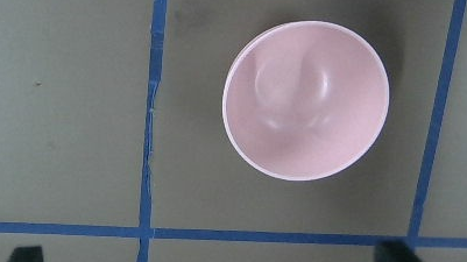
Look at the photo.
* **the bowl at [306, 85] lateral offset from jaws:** Right 10 cm
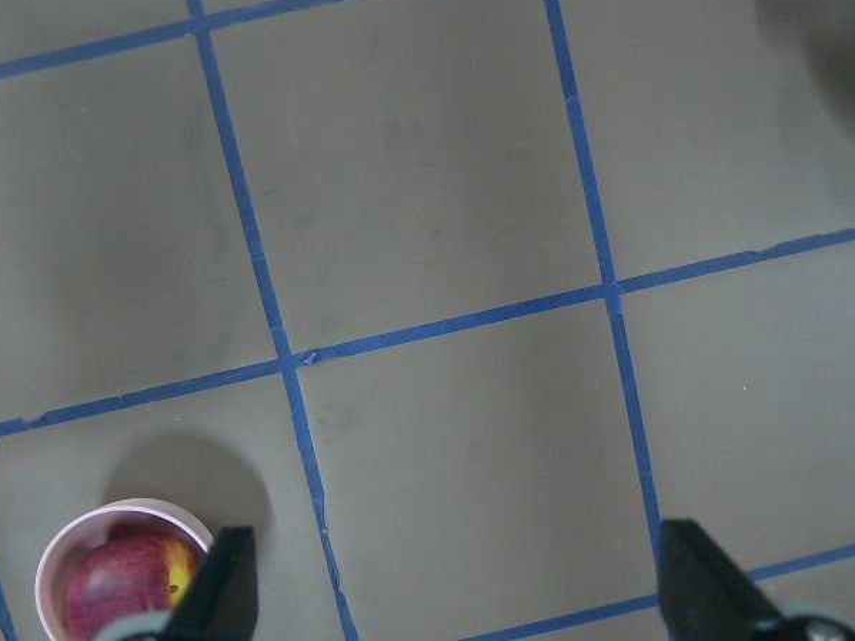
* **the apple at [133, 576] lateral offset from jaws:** Left 19 cm
